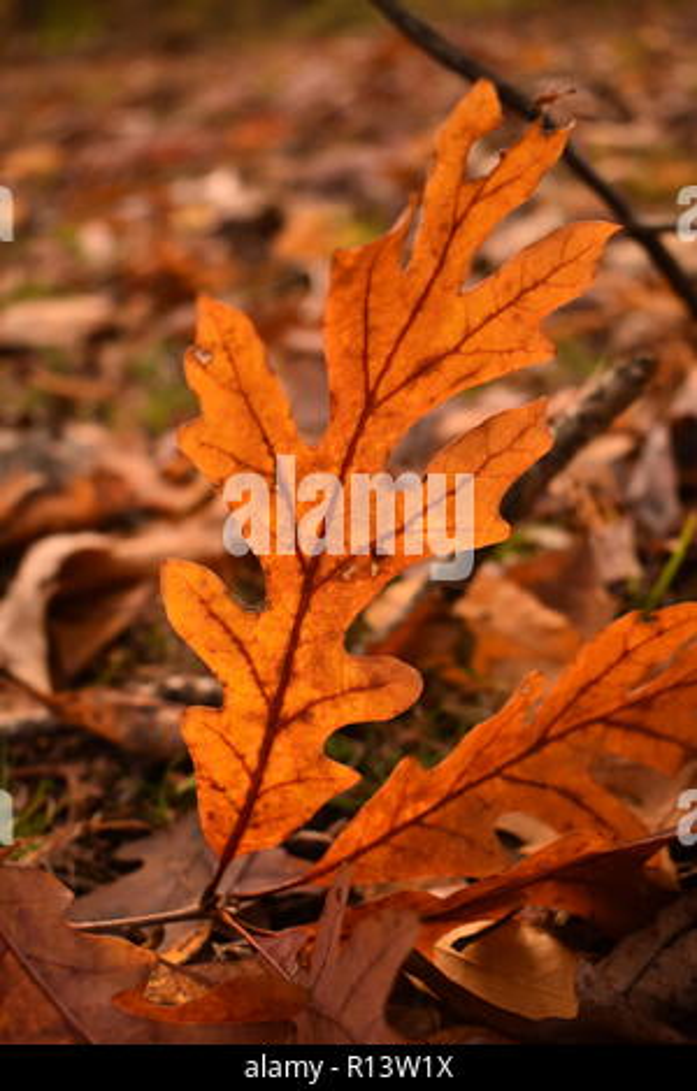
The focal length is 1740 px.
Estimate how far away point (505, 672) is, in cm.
52.5
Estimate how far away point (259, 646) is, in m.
0.361
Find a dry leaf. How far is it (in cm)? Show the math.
Pixel: (354, 976)
Opposite edges: (333, 1043), (375, 913)
Size in pixels = sqrt((375 - 333)**2 + (1043 - 913)**2) = 137 px
Actual size ~ 2.6 cm
Distance = focal length * actual size / size in pixels = 1740 * 2.6 / 137 = 33.0 cm
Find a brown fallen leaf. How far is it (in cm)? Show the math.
Pixel: (565, 885)
Opposite edges: (412, 906), (667, 876)
Size in pixels = sqrt((667 - 412)**2 + (906 - 876)**2) = 257 px
Actual size ~ 5.5 cm
Distance = focal length * actual size / size in pixels = 1740 * 5.5 / 257 = 37.2 cm
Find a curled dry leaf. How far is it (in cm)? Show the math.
Pixel: (372, 409)
Opposite edges: (205, 834), (491, 89)
Size in pixels = sqrt((491 - 205)**2 + (834 - 89)**2) = 798 px
Actual size ~ 16.3 cm
Distance = focal length * actual size / size in pixels = 1740 * 16.3 / 798 = 35.5 cm
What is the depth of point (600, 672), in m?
0.368
